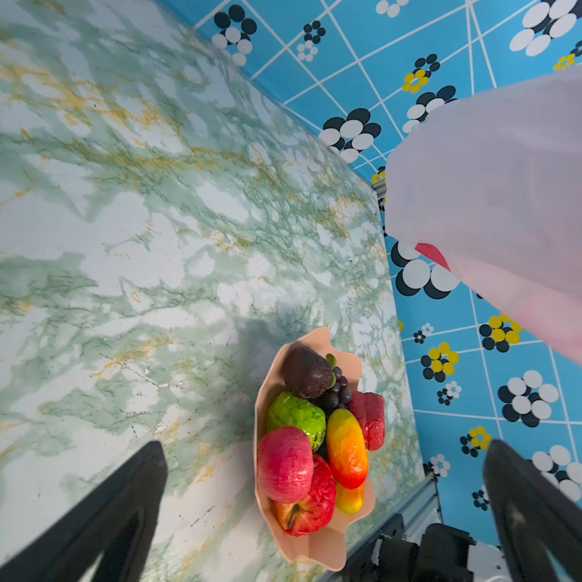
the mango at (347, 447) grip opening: 1.7 in
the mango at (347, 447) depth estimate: 14.8 in
